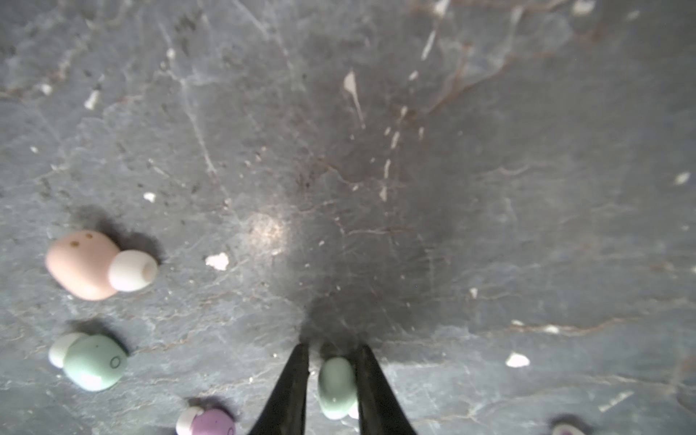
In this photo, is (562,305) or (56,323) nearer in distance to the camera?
(562,305)

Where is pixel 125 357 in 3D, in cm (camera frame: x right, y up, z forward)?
(-9.1, -5.7, 10.6)

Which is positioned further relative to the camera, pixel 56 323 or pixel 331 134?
pixel 56 323

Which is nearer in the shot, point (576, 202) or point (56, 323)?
point (576, 202)

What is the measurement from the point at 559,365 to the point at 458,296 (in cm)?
5.0

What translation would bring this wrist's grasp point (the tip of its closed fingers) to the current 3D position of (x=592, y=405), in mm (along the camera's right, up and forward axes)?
(104, -19, 2)

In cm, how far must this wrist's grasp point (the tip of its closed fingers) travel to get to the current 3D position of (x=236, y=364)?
4.3

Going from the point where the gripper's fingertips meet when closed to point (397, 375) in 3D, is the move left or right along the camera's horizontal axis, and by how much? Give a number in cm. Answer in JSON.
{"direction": "right", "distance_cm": 2.7}

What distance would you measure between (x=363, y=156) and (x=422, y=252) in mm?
34

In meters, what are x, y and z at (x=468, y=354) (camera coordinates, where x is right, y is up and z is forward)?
(0.050, -0.048, 0.091)

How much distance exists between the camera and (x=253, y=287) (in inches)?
3.37

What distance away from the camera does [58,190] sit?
0.249 ft

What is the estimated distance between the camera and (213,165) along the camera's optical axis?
68 mm

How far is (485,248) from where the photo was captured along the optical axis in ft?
0.235

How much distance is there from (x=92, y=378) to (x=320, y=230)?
108 millimetres

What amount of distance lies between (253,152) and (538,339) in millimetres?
111

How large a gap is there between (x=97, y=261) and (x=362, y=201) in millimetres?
81

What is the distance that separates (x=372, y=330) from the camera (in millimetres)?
90

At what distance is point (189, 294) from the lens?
0.090 metres

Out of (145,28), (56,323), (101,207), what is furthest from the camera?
(56,323)

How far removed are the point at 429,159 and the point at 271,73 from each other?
4.3 cm

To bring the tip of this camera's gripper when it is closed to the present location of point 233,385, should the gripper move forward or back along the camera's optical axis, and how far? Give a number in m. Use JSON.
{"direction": "forward", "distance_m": 0.018}

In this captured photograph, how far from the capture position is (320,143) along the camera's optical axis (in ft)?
0.207

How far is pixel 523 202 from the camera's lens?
6.5 cm

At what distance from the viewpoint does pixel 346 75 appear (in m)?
0.056

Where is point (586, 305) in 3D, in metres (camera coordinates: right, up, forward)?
(0.080, -0.026, 0.077)

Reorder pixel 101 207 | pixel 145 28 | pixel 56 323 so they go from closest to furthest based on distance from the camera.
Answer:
1. pixel 145 28
2. pixel 101 207
3. pixel 56 323
